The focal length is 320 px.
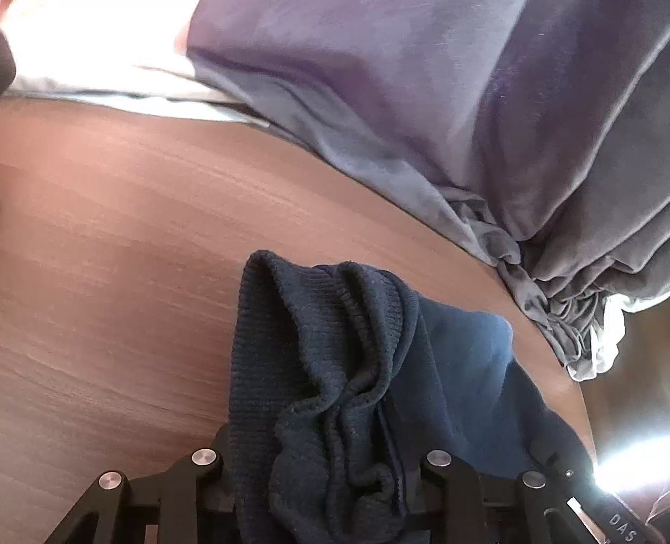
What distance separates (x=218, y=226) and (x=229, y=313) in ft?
0.199

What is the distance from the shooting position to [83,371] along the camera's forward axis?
0.097m

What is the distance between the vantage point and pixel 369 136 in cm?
32.5

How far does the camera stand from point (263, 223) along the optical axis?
213 mm

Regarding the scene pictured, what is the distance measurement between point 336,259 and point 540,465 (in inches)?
7.59

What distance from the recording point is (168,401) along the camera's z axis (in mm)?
112

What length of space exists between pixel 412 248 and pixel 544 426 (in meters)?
0.212

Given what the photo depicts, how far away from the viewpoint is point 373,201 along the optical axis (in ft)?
1.088

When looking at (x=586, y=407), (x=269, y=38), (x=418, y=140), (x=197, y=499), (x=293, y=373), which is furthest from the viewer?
(x=586, y=407)

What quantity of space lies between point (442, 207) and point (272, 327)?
0.317 meters

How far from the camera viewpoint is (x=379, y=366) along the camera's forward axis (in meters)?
0.087

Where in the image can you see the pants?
(325, 410)

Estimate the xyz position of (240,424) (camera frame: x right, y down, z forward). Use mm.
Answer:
(-26, 41, 77)

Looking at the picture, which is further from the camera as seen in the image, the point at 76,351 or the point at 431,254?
the point at 431,254

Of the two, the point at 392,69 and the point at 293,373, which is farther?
the point at 392,69

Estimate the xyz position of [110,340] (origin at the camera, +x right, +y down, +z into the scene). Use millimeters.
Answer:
(-96, 27, 112)

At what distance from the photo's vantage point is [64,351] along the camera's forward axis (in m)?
0.095

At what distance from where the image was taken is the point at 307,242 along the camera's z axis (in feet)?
0.744
